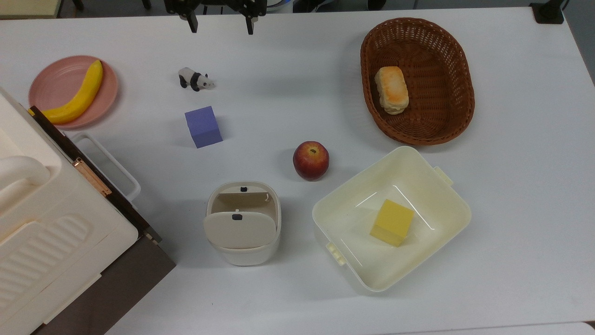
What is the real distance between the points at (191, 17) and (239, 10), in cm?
8.4
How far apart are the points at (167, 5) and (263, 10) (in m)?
0.146
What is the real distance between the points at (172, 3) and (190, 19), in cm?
4.0
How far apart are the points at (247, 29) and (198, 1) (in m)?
0.091
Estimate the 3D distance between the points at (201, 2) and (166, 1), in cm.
5.2
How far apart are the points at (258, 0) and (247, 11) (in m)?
0.029
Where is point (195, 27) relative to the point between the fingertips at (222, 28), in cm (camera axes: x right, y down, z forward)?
-4.3, -0.1, -0.2
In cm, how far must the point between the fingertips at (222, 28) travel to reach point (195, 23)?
4.4
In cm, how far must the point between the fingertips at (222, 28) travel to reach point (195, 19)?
4.6
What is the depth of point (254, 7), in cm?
63.0
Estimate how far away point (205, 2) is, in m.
0.614
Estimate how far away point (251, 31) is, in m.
0.667
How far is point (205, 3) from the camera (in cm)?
61.6
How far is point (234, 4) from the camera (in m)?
0.607
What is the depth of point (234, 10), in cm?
61.7
